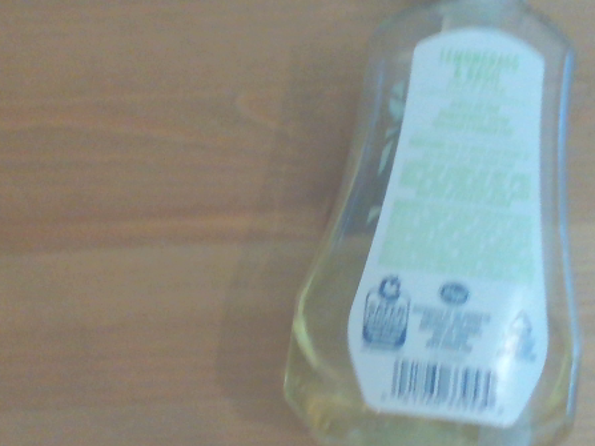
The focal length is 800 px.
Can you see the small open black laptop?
No
Locate the sanitizer and estimate the distance from the camera (meters).
447,220, 0.198 meters
Give me the range from the camera to pixel 237,43. Use meters. Just the number.
0.243
How far away from the viewer does pixel 266,225 sit? Use meters. Just the number.
0.236
